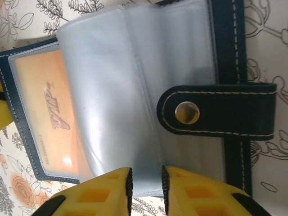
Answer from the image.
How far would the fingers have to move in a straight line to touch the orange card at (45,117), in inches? Distance is 3.2 in.
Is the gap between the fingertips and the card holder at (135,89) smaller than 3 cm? no
